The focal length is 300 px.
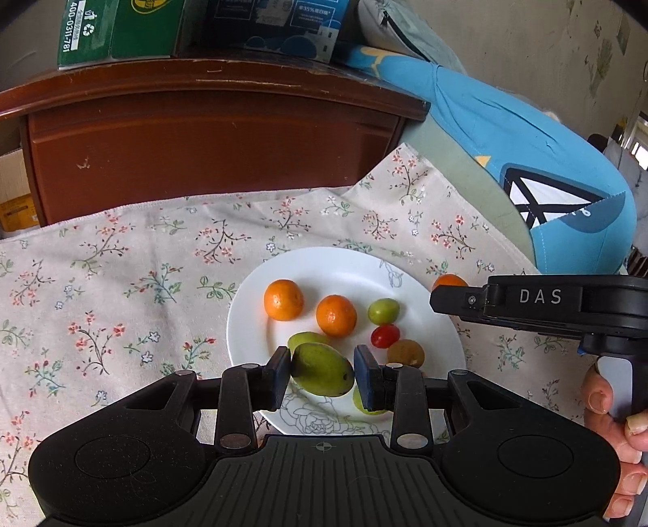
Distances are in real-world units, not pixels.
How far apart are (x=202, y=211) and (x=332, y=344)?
0.630ft

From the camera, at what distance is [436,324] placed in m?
0.27

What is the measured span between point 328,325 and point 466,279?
19.5cm

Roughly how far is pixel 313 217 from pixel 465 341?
0.732 ft

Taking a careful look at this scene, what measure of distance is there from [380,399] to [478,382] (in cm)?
3.6

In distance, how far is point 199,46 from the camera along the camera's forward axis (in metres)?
0.34

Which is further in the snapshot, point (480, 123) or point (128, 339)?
point (480, 123)

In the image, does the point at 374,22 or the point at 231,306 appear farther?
the point at 374,22

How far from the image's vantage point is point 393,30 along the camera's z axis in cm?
32.7

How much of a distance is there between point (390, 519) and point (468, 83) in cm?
40.5

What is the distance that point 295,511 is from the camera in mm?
42

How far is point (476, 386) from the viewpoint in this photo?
85 millimetres

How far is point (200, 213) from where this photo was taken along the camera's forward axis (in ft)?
0.96

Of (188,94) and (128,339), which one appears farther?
(188,94)

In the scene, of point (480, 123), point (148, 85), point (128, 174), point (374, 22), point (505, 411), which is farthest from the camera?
point (374, 22)

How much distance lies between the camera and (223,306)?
238 millimetres

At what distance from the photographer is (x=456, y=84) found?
29.2 cm

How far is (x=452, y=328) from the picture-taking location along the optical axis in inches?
10.63

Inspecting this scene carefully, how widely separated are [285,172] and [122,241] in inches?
7.90

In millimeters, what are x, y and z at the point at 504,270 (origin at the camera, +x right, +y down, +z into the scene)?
(193, -11, 284)

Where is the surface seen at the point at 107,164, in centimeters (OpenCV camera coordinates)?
(-21.3, -11.4, 22.5)

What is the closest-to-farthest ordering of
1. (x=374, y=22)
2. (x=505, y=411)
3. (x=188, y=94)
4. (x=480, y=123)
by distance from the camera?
1. (x=505, y=411)
2. (x=188, y=94)
3. (x=480, y=123)
4. (x=374, y=22)

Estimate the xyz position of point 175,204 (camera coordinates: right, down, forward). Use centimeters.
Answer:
(-16.0, -8.1, 29.0)
